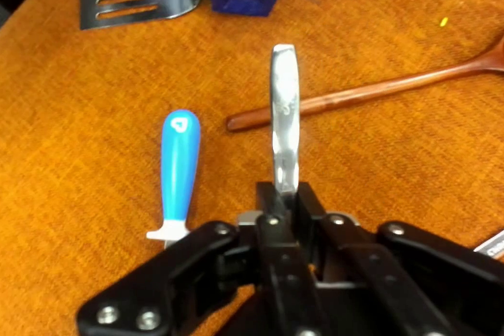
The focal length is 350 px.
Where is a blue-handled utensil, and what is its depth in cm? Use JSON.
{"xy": [179, 167], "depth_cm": 21.2}
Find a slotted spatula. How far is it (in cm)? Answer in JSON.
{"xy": [139, 6], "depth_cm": 25.5}
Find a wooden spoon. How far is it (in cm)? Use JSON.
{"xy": [367, 92], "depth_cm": 21.9}
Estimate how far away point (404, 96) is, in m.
0.223
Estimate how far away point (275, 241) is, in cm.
10.9
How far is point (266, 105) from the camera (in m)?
0.232
